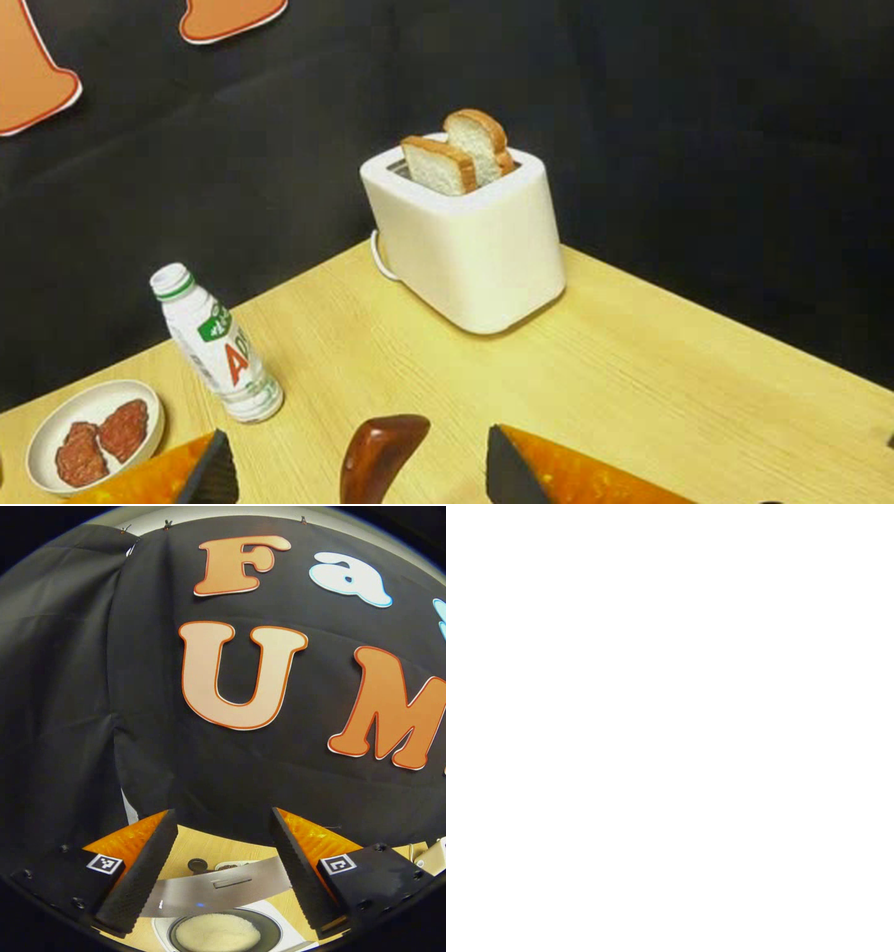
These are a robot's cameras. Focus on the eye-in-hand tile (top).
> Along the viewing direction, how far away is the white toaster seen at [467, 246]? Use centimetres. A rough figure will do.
43 cm.
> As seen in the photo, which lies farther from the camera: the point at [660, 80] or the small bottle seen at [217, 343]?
The point at [660, 80].
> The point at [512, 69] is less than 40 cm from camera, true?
No.
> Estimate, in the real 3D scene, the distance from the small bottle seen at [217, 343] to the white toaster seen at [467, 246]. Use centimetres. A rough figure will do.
23 cm.
